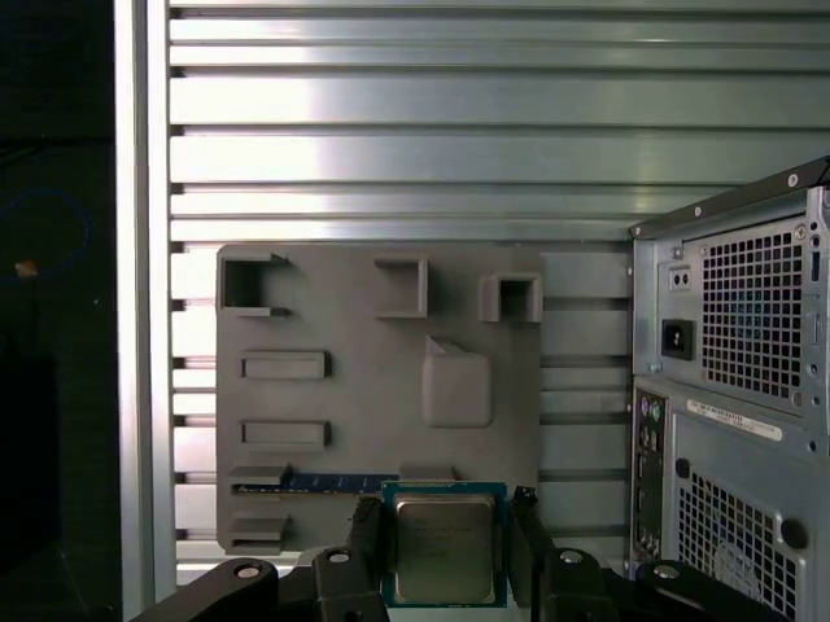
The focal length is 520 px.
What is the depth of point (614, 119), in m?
0.351
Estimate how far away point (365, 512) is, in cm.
13.9
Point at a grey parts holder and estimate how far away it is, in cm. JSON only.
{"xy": [379, 376], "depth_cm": 34.7}
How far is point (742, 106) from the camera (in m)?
0.352
